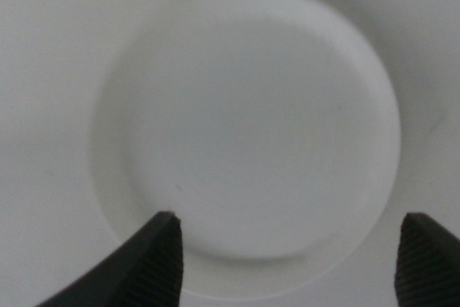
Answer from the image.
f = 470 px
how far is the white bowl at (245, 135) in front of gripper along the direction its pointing 16.5cm
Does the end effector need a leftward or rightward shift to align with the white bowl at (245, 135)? Left
